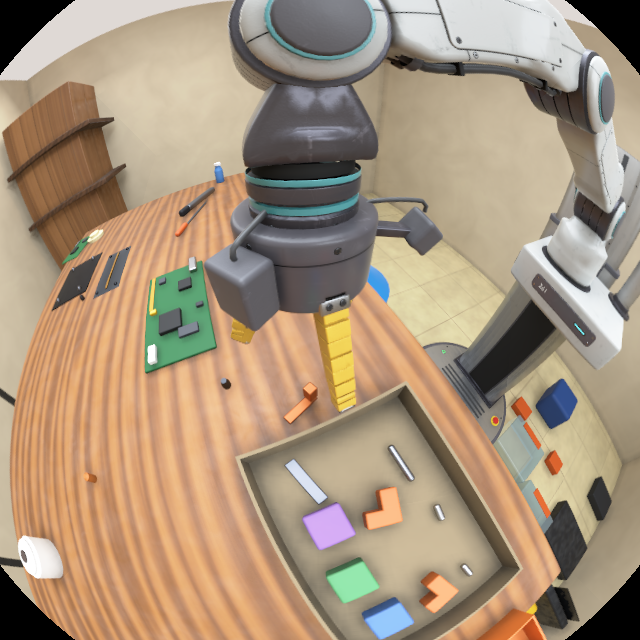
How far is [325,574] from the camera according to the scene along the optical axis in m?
0.191

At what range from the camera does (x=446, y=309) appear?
1.547 m

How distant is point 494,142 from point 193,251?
2137 millimetres

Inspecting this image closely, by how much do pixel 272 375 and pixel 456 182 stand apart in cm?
227.1

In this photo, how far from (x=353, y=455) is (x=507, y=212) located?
2.052m

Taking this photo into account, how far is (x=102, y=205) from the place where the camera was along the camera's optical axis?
1.125 meters

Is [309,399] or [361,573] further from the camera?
[309,399]

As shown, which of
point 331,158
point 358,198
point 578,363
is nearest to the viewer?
point 331,158

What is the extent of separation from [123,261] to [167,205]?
0.454 meters

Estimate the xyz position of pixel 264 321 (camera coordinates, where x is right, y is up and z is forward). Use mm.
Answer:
(-29, -1, 126)

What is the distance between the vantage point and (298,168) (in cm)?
9.0

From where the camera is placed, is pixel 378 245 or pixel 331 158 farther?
pixel 378 245

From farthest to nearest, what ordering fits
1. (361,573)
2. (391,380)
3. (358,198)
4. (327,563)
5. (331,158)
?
1. (391,380)
2. (327,563)
3. (361,573)
4. (358,198)
5. (331,158)

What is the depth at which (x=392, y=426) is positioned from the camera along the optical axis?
33.3 centimetres

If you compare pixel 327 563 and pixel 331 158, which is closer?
pixel 331 158

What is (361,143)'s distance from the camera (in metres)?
0.087

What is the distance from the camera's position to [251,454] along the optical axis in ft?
0.873

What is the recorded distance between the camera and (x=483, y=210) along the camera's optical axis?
157.5 centimetres

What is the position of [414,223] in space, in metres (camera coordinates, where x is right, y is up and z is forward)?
(0.065, 0.066, 0.149)

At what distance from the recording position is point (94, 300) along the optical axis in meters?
0.509

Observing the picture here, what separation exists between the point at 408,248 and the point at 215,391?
2056 millimetres

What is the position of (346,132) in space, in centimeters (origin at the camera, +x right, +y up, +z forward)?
(1.1, 7.9, 8.1)

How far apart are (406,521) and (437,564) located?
0.095 metres
